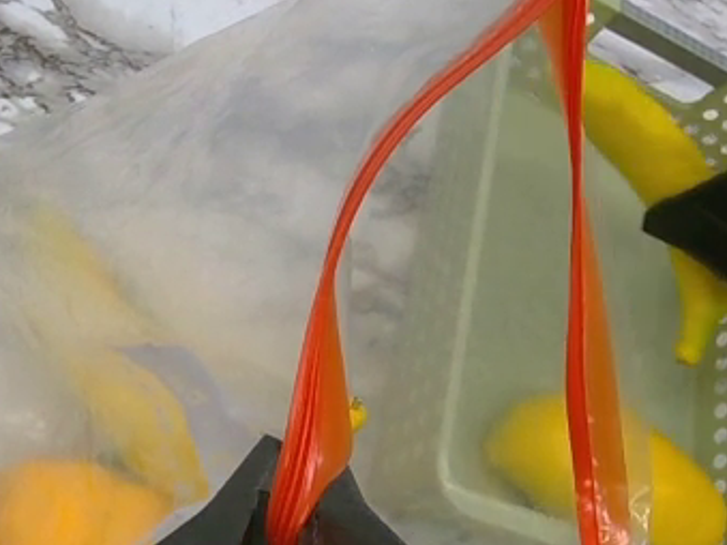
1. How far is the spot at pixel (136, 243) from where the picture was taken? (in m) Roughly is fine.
0.38
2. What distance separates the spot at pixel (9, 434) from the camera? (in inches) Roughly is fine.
13
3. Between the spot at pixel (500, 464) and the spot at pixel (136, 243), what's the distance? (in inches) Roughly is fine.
8
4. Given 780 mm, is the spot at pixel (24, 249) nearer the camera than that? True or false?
true
